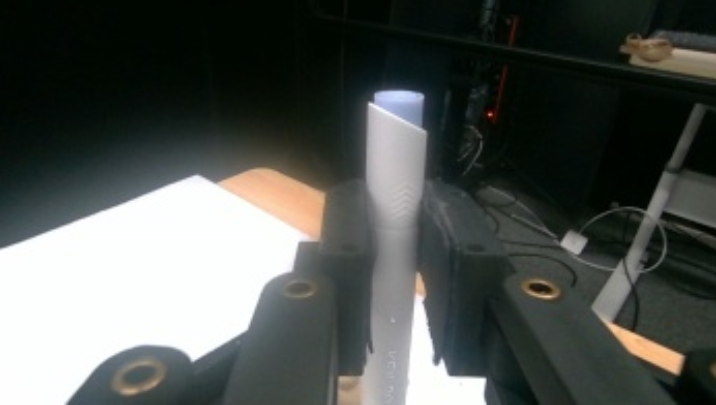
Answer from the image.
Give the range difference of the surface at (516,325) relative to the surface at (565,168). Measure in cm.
-155.2

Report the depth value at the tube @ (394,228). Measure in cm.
9.9

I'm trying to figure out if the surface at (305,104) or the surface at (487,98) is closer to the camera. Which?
surface at (305,104)

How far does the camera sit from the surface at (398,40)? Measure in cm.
110.1

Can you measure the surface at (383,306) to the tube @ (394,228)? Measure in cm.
2.3

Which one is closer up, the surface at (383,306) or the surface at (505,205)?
surface at (383,306)

